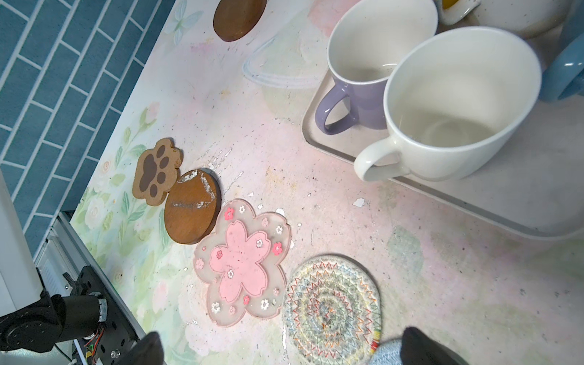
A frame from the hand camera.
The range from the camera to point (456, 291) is 22.0 cm.
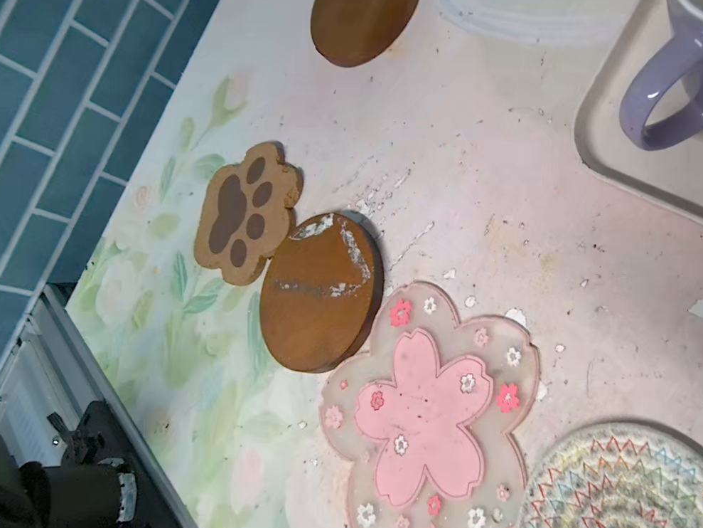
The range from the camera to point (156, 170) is 57.7 cm.
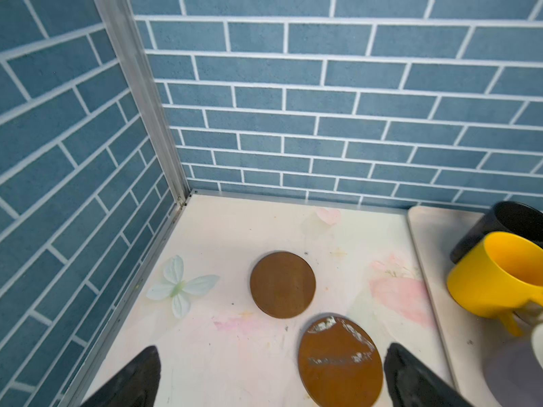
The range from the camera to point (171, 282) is 38.9 cm.
